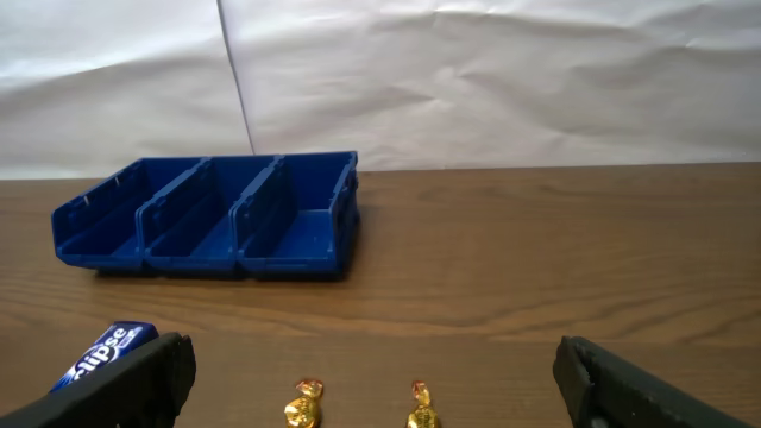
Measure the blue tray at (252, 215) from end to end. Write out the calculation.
Actual size: about 31.7 cm
Edges: (52, 223), (358, 214)
Apparent size = sqrt((358 - 52)^2 + (223 - 214)^2) = 306 px
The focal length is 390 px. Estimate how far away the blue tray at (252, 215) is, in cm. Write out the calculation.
Distance = focal length * actual size / apparent size = 390 * 31.7 / 306 = 40.4 cm
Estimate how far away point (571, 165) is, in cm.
58.5
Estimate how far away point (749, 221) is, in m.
0.43
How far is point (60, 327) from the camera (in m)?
0.36
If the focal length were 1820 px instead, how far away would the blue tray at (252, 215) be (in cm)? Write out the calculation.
Distance = focal length * actual size / apparent size = 1820 * 31.7 / 306 = 188.5 cm
